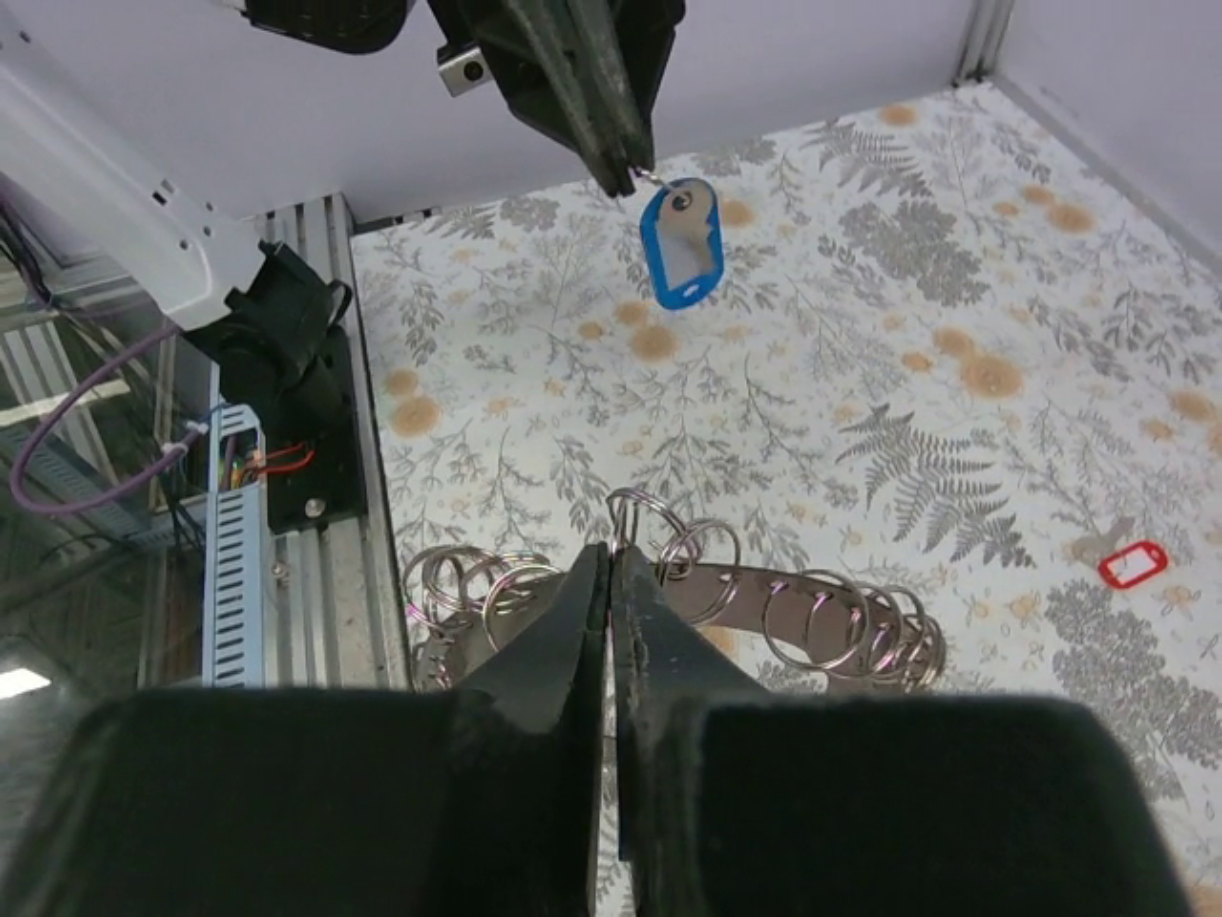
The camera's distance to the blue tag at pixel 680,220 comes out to 182 mm.
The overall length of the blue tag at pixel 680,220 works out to 32 mm.
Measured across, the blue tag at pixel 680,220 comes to 19 mm.
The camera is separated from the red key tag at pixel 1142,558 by 479 mm.
